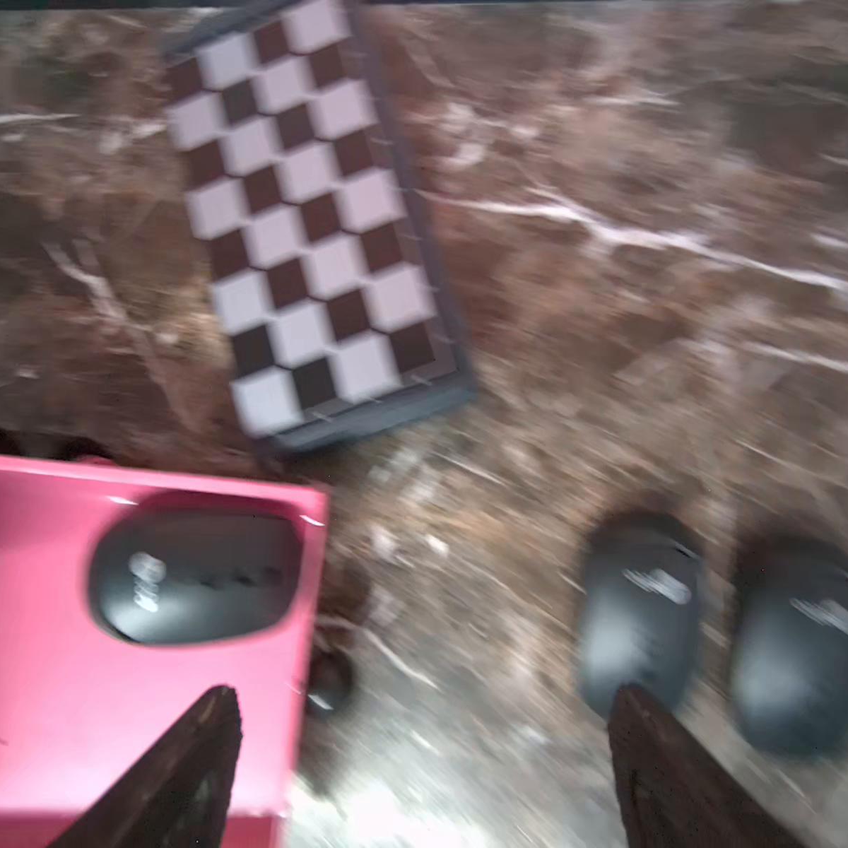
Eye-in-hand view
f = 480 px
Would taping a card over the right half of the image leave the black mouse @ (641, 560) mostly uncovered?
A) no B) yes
A
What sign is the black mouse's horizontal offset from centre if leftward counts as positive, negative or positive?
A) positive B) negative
B
